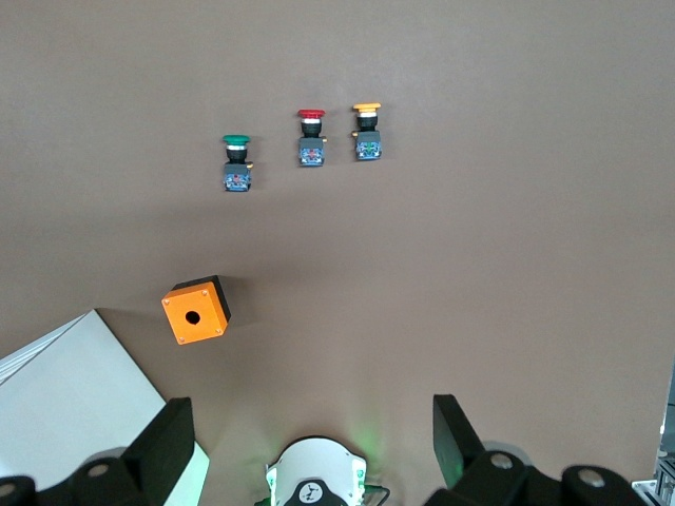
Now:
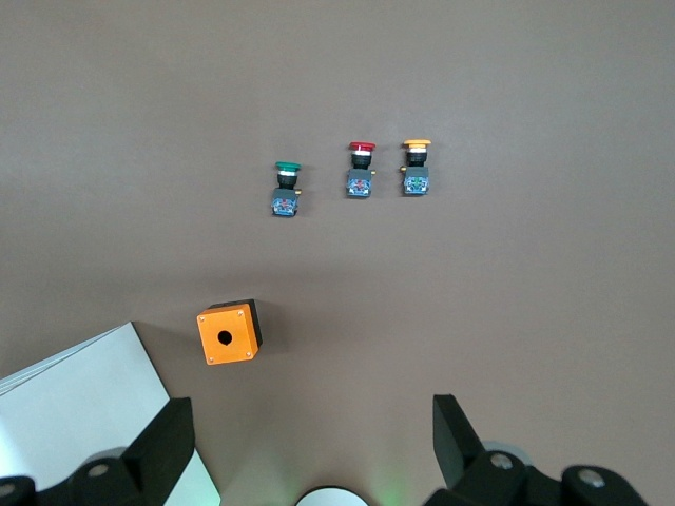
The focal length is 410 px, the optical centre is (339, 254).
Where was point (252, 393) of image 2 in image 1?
[227, 363]
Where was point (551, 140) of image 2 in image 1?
[499, 95]
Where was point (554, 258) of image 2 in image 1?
[505, 211]
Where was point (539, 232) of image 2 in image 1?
[490, 187]
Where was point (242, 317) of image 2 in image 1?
[207, 297]
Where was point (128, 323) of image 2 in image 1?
[91, 310]
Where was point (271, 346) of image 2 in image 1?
[240, 318]
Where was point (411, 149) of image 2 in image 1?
[361, 113]
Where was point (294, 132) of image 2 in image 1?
[239, 101]
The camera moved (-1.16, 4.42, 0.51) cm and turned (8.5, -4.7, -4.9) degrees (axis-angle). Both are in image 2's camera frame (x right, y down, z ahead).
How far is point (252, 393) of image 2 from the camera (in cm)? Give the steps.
In image 1: (227, 363)
Lens distortion: small
With the camera's turn undone = (227, 363) rotated by (-8.5, 4.7, 4.9) degrees = (246, 419)
Parallax in y = 419 − 393 = 26 px
Pixels from centre = 419 − 254 = 165 px
Depth = (focal length × move down − pixels from centre × move ahead) / parallax = (410 × 4.42 − 165 × 0.51) / 26 = (1812.2 − 84.15) / 26 = 1728.05 / 26 = 66.5 cm
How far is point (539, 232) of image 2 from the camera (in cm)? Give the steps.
In image 1: (490, 187)
Lens distortion: small
With the camera's turn undone = (490, 187) rotated by (-8.5, 4.7, 4.9) degrees = (530, 262)
Parallax in y = 262 − 232 = 30 px
Pixels from centre = 262 − 254 = 8 px
Depth = (focal length × move down − pixels from centre × move ahead) / parallax = (410 × 4.42 − 8 × 0.51) / 30 = (1812.2 − 4.08) / 30 = 1808.12 / 30 = 60.3 cm
